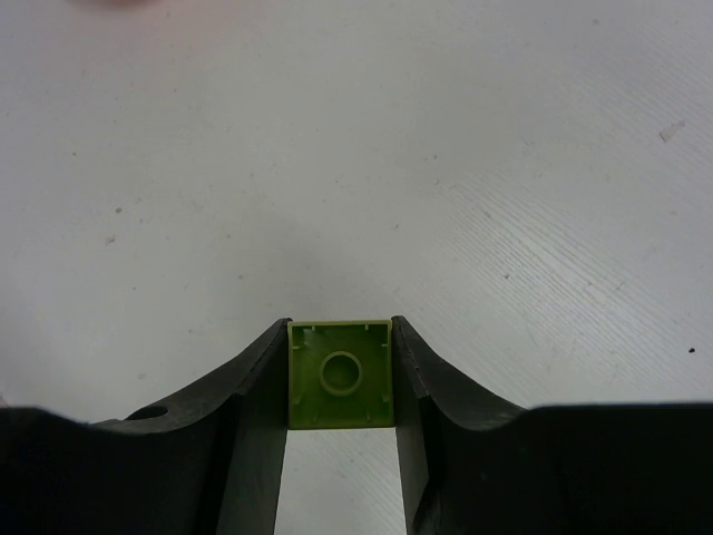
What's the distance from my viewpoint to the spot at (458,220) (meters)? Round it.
0.32 m.
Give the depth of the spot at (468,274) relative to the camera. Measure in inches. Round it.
The depth is 13 in.
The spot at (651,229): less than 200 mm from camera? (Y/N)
N.
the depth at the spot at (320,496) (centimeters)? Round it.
34 cm, roughly.
